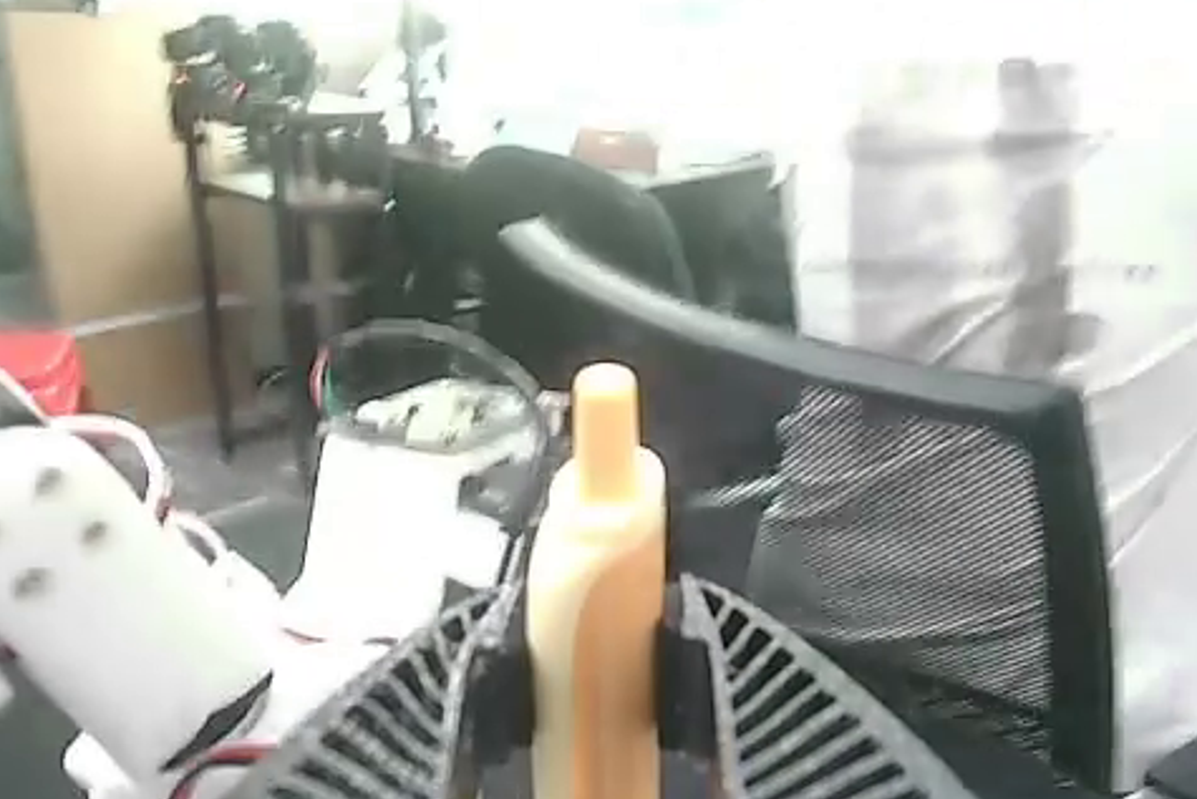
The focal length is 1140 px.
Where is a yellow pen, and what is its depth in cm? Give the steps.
Location: (601, 553)
Endpoints: (536, 696), (655, 697)
Span in pixels = √((655 - 536)² + (697 - 696)²) = 119 px
Actual span ≈ 1.3 cm
Depth = focal length × actual span / span in pixels = 1140 × 1.3 / 119 = 12.5 cm
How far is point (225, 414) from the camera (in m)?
2.47
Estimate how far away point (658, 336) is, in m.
0.67
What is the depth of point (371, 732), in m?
0.10
